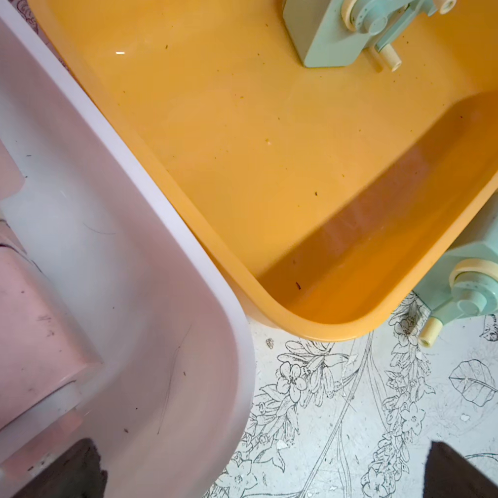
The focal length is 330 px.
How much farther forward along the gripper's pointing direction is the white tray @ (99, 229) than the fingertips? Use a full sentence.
To be level with the white tray @ (99, 229), the gripper must still advance 12.3 centimeters.
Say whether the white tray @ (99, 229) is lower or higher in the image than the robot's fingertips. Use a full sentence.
In the image, the white tray @ (99, 229) appears higher than the robot's fingertips.
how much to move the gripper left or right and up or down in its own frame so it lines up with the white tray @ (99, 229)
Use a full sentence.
The in-plane displacement from the gripper axis to the white tray @ (99, 229) amounts to 9.6 centimeters to the left and 2.0 centimeters up.
